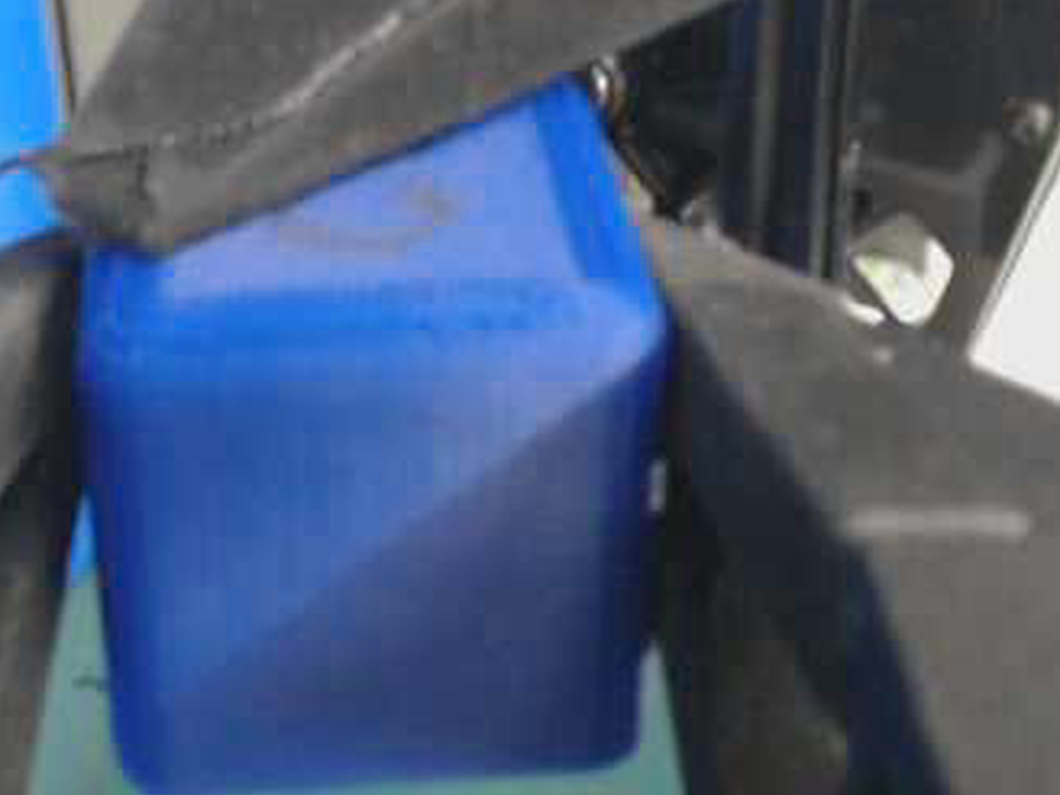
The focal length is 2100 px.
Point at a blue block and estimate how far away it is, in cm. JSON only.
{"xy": [366, 499], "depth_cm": 12.7}
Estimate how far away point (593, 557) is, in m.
0.129
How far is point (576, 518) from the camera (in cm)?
12.8
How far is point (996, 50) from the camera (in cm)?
21.5
